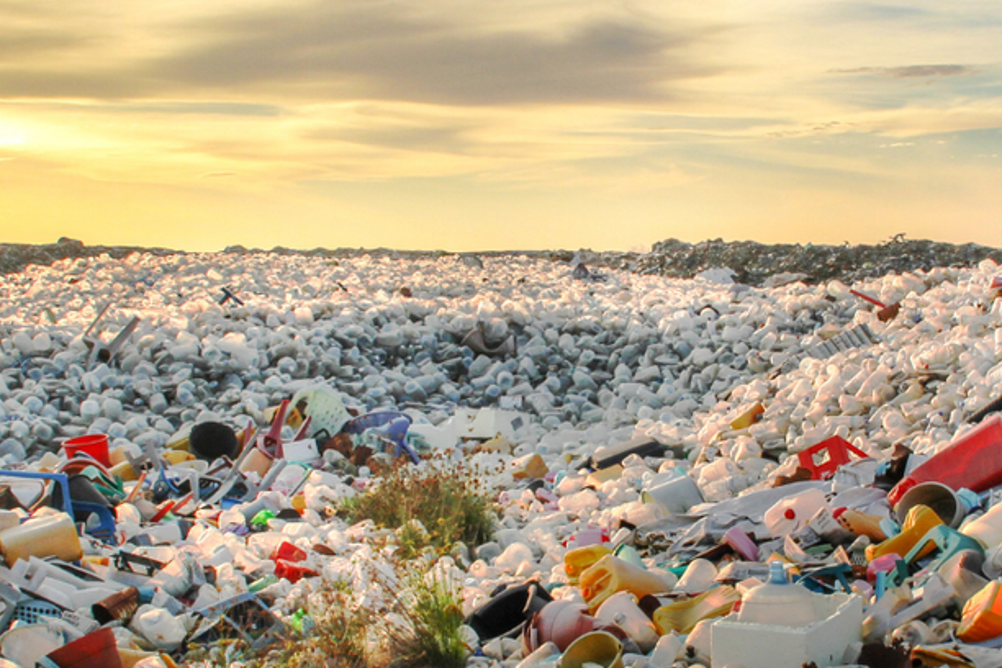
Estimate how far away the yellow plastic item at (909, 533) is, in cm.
546.5
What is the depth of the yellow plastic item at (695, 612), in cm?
515.2
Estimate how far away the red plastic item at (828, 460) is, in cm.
713.3
